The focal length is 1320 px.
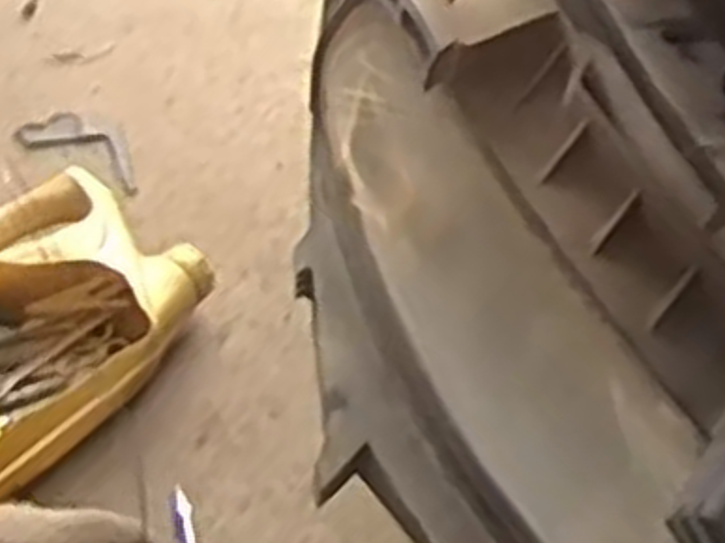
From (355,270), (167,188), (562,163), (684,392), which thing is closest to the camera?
(684,392)

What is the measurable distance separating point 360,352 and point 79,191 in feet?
2.73

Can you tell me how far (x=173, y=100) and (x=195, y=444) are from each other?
16.29 inches

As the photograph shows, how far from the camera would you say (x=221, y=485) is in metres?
1.11

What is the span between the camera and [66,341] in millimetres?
1185

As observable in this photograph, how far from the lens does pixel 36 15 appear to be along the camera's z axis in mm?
1469

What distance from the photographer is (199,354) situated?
1196mm

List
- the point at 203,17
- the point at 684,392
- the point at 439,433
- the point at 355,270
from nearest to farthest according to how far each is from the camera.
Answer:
the point at 684,392, the point at 439,433, the point at 355,270, the point at 203,17

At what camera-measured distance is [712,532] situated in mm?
260

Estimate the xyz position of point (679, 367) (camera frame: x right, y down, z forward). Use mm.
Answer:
(71, 22, 295)

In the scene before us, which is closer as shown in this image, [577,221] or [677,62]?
[677,62]

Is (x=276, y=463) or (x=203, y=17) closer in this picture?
(x=276, y=463)

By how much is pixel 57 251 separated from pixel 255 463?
0.25 meters

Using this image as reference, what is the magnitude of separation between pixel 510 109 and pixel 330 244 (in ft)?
0.45

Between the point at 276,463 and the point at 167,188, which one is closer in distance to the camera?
the point at 276,463

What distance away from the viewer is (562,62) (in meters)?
0.34

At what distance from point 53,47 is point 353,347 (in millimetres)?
1083

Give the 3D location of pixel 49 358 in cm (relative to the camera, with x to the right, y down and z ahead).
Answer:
(-27.1, 7.5, 117.6)

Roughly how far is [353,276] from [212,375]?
746 millimetres

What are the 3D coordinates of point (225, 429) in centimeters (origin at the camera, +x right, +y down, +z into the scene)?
(-11.6, 13.4, 114.5)

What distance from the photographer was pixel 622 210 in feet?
1.03

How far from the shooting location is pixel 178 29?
4.751 ft

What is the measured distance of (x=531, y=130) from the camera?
1.090 ft
